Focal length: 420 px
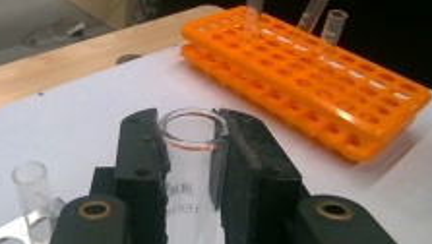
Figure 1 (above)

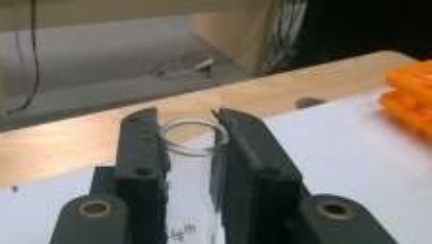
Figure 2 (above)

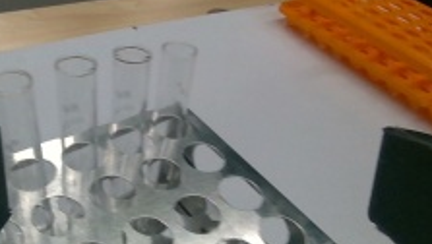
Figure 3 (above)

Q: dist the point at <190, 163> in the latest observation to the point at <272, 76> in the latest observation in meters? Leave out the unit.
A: 0.24
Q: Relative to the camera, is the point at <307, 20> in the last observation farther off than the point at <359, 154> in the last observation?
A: Yes.
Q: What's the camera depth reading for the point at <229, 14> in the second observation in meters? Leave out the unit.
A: 2.08
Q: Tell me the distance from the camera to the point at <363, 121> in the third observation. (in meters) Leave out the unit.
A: 0.38
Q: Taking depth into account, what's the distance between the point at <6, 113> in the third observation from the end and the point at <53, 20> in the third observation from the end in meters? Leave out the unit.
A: 1.85
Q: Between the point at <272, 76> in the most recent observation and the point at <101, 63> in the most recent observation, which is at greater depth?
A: point at <272, 76> in the most recent observation
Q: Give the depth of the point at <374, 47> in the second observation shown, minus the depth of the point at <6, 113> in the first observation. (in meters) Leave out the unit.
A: 1.12
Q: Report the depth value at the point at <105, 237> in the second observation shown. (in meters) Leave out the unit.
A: 0.06
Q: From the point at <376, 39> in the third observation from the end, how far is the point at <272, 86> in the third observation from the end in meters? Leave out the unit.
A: 0.83
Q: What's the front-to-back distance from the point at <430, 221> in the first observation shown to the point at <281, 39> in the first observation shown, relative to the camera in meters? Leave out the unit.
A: 0.12
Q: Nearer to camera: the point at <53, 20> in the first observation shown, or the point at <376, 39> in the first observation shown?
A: point at <376, 39> in the first observation shown
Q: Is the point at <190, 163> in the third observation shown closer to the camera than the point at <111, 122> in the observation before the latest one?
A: Yes.
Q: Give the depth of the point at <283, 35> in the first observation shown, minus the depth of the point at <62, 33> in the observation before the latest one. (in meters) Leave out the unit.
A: -1.71
